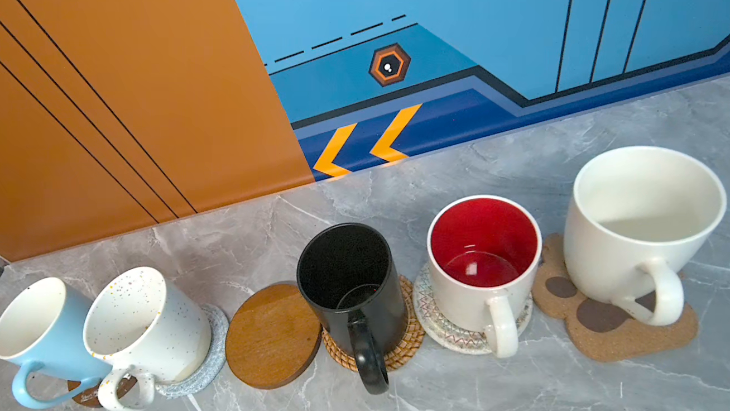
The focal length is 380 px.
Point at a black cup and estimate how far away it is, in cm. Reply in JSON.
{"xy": [349, 277], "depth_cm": 37.3}
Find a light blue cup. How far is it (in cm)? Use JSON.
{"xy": [54, 333], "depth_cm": 35.8}
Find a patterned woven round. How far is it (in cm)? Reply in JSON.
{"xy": [400, 354], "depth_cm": 35.3}
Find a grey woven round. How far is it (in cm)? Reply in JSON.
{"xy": [196, 382], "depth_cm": 40.4}
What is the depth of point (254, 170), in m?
0.542
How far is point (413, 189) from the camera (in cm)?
46.5
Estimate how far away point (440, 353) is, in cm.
34.7
